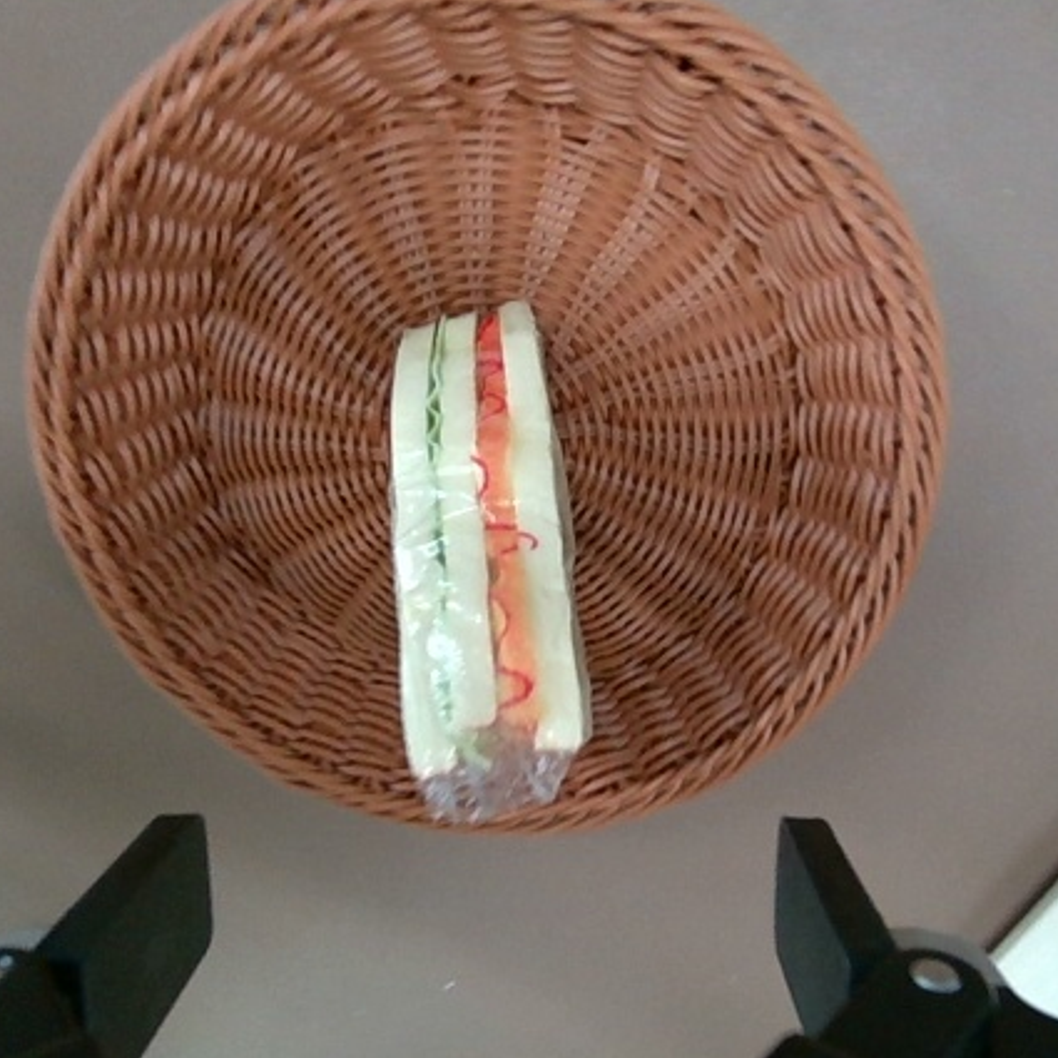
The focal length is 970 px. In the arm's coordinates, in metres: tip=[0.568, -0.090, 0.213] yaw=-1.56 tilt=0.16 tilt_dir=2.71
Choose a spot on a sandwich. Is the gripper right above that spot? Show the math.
Sandwich: pixel (481, 576)
Where the gripper would land: (555, 577)
Offset right in the picture ≈ -0.021 m
Offset up in the picture ≈ 0.001 m
Picture right, in the arm's axes = (cos(yaw), sin(yaw)) = (cos(-1.56), sin(-1.56)) = (0.011, -1.000)
Picture up, in the arm's axes = (-sin(yaw), cos(yaw)) = (1.000, 0.011)
Move = offset right × picture right + offset up × picture up = -0.021 × (0.011, -1.000) + 0.001 × (1.000, 0.011) = (0.001, 0.021) m
Goal = tip + move = (0.568, -0.090) + (0.001, 0.021) = (0.569, -0.069) m
Length of the move = √(0.001² + 0.021²) = 0.021 m
Lined up (within 0.02 m)? 0.021 ≥ 0.02, so no
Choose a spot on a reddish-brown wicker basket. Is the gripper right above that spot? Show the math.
Reddish-brown wicker basket: pixel (765, 287)
Where the gripper would land: (555, 577)
Offset right in the picture ≈ 0.066 m
Offset up in the picture ≈ 0.076 m
Picture right, in the arm's axes = (cos(yaw), sin(yaw)) = (cos(-1.56), sin(-1.56)) = (0.011, -1.000)
Picture up, in the arm's axes = (-sin(yaw), cos(yaw)) = (1.000, 0.011)
Move = offset right × picture right + offset up × picture up = 0.066 × (0.011, -1.000) + 0.076 × (1.000, 0.011) = (0.077, -0.065) m
Goal = tip + move = (0.568, -0.090) + (0.077, -0.065) = (0.645, -0.155) m
Length of the move = √(0.077² + (-0.065)²) = 0.101 m
Lined up (within 0.02 m)? 0.101 ≥ 0.02, so no
